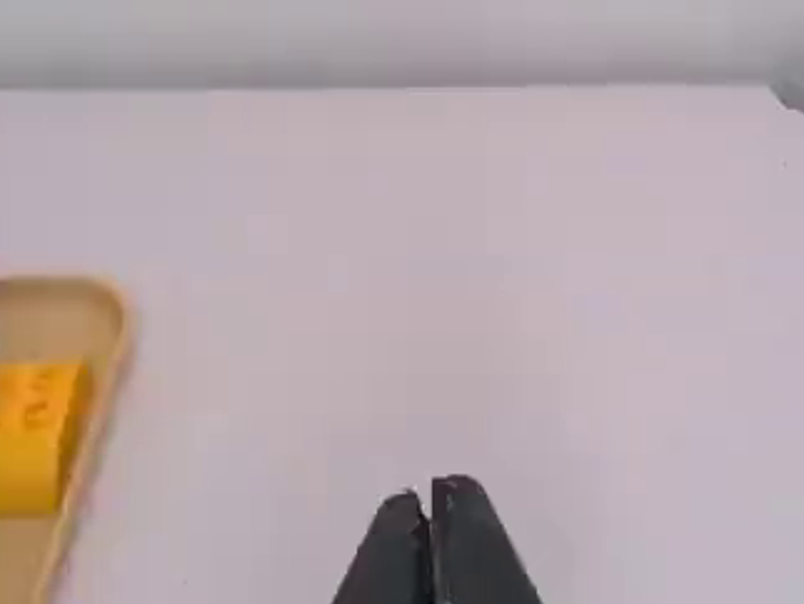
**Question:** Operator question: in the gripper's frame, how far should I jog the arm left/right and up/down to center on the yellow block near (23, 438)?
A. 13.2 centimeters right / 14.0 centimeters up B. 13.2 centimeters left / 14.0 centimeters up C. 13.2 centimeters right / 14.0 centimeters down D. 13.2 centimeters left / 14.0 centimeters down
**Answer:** D. 13.2 centimeters left / 14.0 centimeters down

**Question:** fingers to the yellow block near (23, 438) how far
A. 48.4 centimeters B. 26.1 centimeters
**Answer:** B. 26.1 centimeters

